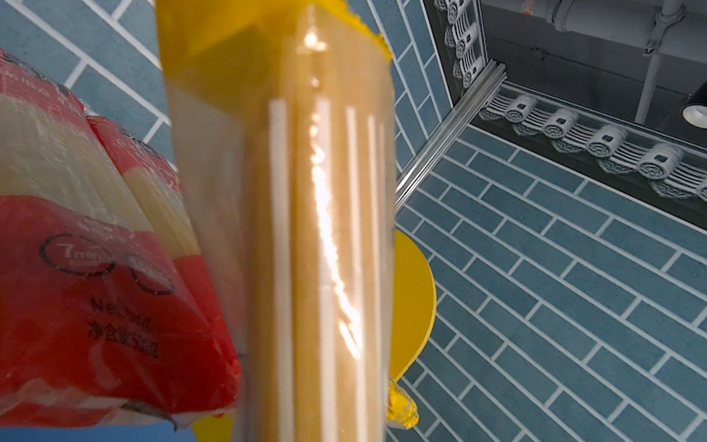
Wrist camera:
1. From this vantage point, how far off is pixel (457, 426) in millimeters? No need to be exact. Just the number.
640
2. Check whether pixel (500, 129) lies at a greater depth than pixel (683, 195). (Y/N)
Y
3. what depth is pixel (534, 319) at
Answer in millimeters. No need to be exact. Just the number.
653
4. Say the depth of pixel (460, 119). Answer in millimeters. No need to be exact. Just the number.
829
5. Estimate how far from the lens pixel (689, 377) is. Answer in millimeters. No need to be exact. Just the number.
556
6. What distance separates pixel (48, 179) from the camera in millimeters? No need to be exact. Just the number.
139
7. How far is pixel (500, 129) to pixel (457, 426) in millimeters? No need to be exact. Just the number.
520
